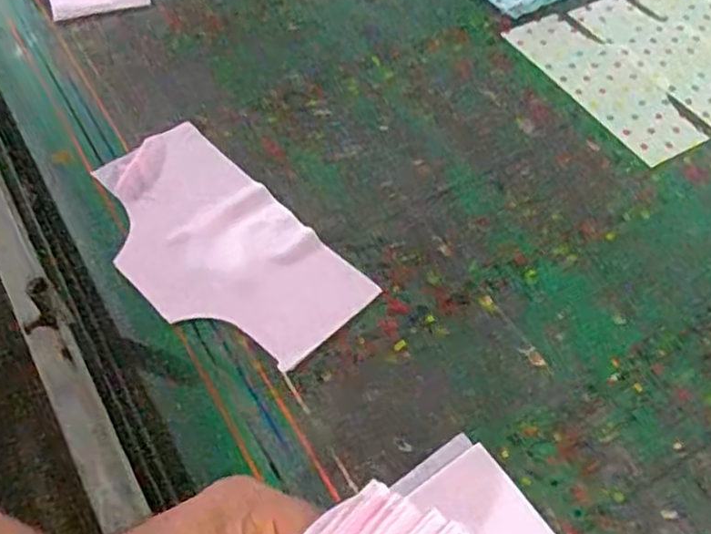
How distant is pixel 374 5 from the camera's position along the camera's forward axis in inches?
38.25

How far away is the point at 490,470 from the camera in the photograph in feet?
1.94

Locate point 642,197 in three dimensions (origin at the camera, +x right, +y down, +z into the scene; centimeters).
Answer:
(32.7, -8.0, 78.9)

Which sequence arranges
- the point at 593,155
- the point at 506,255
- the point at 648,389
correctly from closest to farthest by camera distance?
the point at 648,389
the point at 506,255
the point at 593,155

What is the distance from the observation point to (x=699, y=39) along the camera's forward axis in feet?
3.23

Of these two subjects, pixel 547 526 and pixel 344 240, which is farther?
pixel 344 240

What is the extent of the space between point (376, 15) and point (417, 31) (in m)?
0.06

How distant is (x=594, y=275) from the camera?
0.72m

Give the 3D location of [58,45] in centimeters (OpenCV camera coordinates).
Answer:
(-39.9, -29.9, 92.9)

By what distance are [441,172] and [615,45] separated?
14.71 inches

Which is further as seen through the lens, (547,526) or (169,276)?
(169,276)

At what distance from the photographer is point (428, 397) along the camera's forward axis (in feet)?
2.07

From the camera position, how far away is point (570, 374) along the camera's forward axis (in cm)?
65.6

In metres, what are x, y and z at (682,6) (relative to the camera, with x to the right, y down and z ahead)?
(0.494, -0.393, 1.035)

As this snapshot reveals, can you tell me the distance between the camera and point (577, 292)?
0.70 meters

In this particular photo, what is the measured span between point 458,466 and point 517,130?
0.44 metres

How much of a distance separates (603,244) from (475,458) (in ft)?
0.95

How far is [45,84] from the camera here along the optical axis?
37.36 inches

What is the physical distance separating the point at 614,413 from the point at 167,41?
2.465 feet

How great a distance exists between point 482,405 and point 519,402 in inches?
1.40

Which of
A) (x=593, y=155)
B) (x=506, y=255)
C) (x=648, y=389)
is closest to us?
(x=648, y=389)

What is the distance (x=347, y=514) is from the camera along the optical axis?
27.8cm
